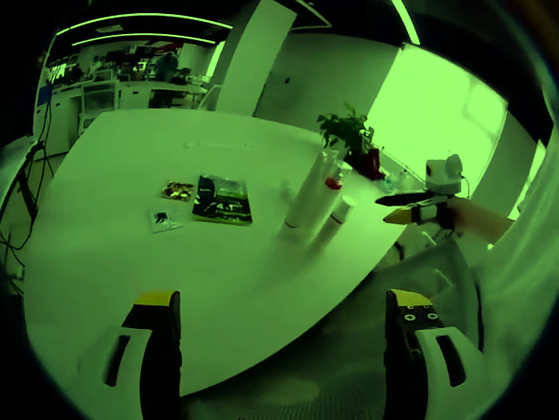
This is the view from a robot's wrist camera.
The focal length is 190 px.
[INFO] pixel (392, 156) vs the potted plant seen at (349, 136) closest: the potted plant seen at (349, 136)
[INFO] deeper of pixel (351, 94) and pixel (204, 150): pixel (351, 94)
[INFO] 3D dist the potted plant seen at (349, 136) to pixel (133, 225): 41.4 in
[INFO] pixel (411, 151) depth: 74.9 in
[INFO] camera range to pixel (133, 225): 9.3 in
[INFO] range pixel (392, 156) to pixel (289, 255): 96.1 in
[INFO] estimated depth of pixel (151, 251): 8.7 in
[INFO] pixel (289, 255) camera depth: 12.9 in
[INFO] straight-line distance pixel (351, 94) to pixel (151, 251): 116.9 in
